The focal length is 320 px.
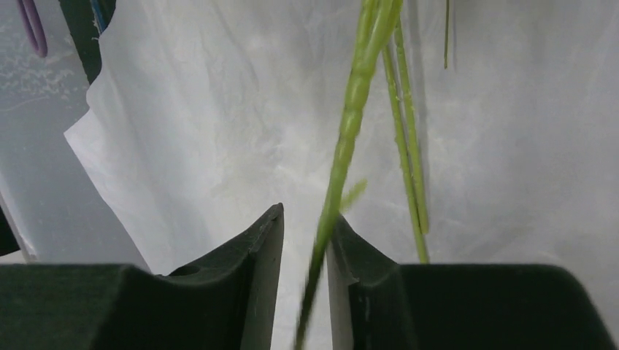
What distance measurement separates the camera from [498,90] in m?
0.177

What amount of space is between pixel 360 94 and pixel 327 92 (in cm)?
2.5

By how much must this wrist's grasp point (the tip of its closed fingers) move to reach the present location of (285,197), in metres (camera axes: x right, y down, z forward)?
(-0.020, 0.002, 0.123)

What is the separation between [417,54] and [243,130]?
0.501 feet

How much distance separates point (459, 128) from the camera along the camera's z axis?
0.193 metres

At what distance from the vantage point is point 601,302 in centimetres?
18.3

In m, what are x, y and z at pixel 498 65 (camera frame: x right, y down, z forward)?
(0.101, -0.060, 0.173)

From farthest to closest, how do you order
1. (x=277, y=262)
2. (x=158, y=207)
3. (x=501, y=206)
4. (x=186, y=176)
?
(x=158, y=207) > (x=186, y=176) > (x=501, y=206) > (x=277, y=262)

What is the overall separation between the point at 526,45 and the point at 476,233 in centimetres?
11.5

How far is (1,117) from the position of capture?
488 mm

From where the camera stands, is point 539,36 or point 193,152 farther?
point 193,152

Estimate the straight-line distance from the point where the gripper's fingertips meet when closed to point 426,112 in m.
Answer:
0.107

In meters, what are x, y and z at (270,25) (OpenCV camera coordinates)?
(-0.033, -0.109, 0.232)

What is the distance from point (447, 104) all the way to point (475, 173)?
0.153ft

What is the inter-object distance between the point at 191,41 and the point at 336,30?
0.138 m

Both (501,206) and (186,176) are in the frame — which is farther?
(186,176)

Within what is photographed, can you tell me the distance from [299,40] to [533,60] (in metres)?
0.144

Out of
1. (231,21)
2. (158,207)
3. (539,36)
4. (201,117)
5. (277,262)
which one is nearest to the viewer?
(277,262)

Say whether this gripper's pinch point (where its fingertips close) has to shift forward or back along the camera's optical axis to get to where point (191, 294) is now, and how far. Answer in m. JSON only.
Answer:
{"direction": "back", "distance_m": 0.105}

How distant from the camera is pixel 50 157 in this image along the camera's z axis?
454 millimetres

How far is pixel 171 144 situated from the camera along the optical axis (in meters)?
0.320

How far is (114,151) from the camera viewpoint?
0.363 metres

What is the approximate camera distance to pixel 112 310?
32 mm

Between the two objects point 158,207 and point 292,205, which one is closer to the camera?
point 292,205

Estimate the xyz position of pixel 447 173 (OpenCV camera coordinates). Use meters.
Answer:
(0.085, 0.000, 0.204)

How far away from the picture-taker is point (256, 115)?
0.858 feet

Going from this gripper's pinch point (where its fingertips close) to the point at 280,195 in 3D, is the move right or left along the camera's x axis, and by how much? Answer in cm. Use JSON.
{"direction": "left", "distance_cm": 2.4}
